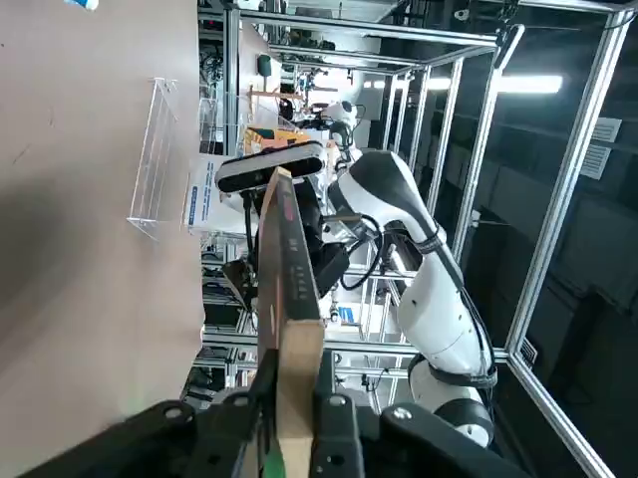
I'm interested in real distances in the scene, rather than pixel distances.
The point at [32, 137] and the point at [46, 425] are 39 cm apart.
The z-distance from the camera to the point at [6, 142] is 42 cm.
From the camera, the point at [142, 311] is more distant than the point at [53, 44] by 35 cm.
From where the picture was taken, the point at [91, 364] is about 64 cm away.
